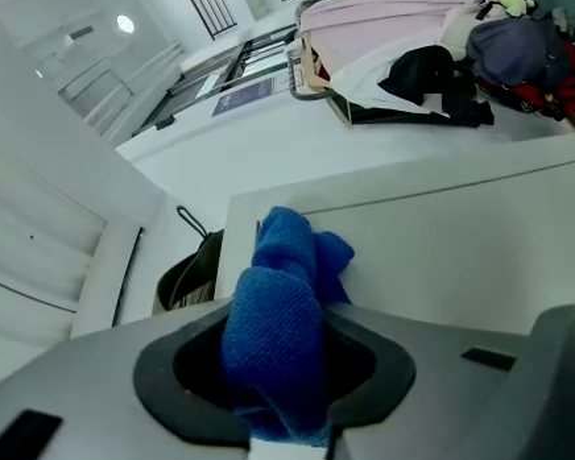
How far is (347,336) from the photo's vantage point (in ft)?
0.243

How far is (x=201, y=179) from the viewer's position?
941 millimetres

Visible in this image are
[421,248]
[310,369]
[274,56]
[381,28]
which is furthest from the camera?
[274,56]

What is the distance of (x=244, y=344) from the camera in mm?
70

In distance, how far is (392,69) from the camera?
1.486 ft

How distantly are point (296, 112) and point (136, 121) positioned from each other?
3.008 m

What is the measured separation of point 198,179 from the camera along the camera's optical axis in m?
0.950

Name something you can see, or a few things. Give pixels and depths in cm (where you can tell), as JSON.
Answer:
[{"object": "door", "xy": [467, 236]}, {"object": "cloth", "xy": [289, 262], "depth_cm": 9.8}]

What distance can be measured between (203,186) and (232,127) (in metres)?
0.449

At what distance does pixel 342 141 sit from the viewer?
0.758 m

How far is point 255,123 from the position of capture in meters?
1.012

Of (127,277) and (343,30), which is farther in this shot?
(127,277)

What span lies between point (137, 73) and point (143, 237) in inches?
155.09

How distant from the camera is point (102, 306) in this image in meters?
0.657

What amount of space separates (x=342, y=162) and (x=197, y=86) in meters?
3.114

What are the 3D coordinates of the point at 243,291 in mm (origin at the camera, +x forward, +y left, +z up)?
(83, 18, -27)

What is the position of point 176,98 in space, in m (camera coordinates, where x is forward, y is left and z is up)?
(2.563, 1.841, 2.160)

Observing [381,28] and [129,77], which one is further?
[129,77]
